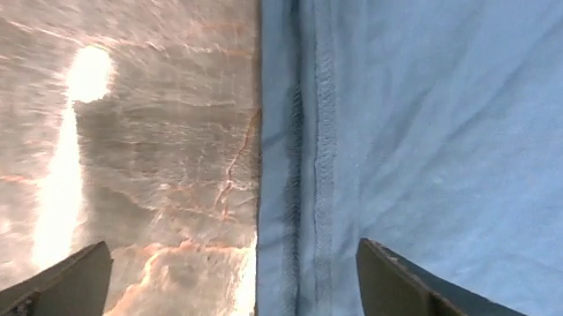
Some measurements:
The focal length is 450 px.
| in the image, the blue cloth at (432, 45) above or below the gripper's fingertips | above |
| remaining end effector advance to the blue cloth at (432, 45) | 0.083 m |
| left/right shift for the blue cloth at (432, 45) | right 0.081 m |
